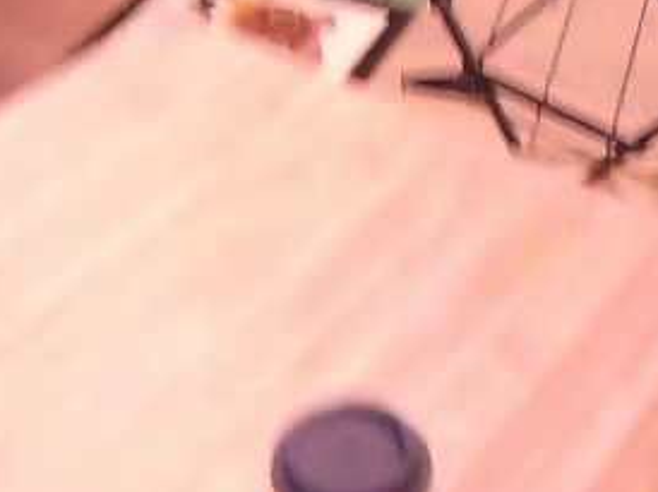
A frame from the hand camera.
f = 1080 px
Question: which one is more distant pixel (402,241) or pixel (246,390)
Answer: pixel (402,241)

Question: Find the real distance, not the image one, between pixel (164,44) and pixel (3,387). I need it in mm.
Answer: About 180mm apart.

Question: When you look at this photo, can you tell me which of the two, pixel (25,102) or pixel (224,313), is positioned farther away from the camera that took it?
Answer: Pixel (25,102), it's more distant.

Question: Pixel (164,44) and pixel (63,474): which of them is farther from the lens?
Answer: Pixel (164,44) is the more distant one.

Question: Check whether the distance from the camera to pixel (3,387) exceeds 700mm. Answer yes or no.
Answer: no

